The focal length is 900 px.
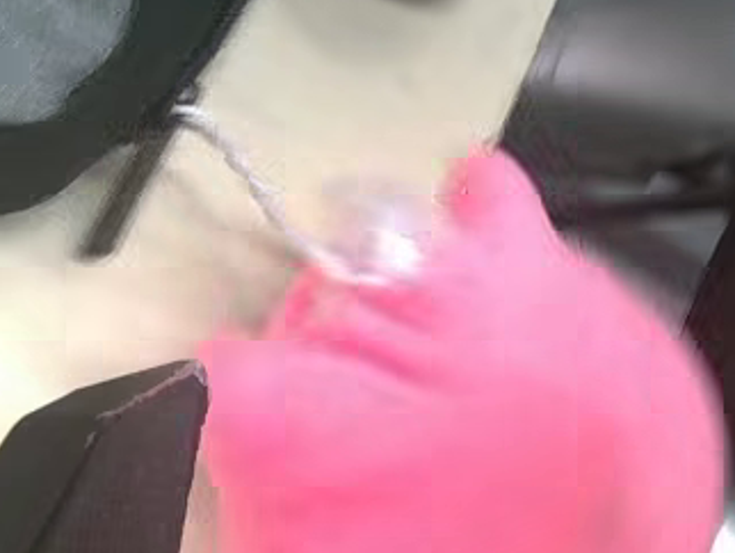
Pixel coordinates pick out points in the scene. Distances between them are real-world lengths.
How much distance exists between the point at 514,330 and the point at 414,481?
0.026 meters

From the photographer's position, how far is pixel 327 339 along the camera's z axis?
125mm

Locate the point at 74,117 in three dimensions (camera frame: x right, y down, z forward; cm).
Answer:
(-4.9, -2.6, 15.4)

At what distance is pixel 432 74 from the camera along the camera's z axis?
8.14 inches

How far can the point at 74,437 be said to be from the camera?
7.5 cm

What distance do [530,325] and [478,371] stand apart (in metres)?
0.011

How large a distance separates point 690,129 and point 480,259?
0.335 m

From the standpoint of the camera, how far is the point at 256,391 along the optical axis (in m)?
0.120

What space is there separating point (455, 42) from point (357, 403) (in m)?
0.118

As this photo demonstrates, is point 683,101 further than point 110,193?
Yes

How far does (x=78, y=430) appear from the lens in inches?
2.98

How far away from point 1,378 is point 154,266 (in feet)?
0.106

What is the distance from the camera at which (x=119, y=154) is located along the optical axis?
0.560ft

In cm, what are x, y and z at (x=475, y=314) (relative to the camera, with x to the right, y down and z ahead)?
(1.6, 0.5, 12.8)

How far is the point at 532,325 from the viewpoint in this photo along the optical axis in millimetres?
130

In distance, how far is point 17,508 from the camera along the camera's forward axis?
2.66 inches

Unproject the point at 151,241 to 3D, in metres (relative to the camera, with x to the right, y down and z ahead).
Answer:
(-0.040, -0.006, 0.169)

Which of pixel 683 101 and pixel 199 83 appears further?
pixel 683 101

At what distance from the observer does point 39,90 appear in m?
0.150

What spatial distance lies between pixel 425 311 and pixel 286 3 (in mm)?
101
